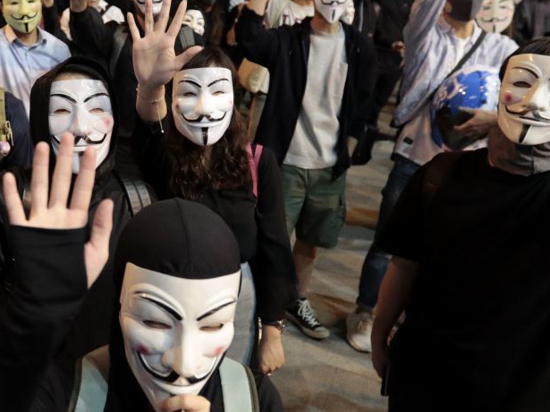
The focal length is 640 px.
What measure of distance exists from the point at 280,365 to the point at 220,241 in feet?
4.73

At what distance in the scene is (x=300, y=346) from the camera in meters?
4.30

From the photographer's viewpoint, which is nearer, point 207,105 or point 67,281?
point 67,281

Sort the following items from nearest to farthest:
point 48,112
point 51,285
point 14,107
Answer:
point 51,285
point 48,112
point 14,107

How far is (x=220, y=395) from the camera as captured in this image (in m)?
1.35

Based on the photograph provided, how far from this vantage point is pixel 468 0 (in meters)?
3.98

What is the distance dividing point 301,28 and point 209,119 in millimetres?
1782

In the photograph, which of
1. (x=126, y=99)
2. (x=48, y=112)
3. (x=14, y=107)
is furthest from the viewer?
(x=126, y=99)

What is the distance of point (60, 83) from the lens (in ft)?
6.87

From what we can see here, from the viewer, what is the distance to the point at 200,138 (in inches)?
94.9

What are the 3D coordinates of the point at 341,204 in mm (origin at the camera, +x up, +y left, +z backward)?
(7, -424, -4327)

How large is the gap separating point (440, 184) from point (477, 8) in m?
2.25

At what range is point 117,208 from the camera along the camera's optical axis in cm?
210

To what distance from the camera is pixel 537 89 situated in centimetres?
201

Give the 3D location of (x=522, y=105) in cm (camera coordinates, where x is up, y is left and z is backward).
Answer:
(29, -71, -199)

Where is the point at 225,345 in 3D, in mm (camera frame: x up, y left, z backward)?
(-283, 101, -1281)

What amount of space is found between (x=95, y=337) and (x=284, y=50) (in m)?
2.36

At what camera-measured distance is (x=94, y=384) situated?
1373 mm

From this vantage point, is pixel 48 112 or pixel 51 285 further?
pixel 48 112

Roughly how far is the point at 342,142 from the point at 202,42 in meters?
1.54

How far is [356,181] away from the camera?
295 inches

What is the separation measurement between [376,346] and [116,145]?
49.2 inches
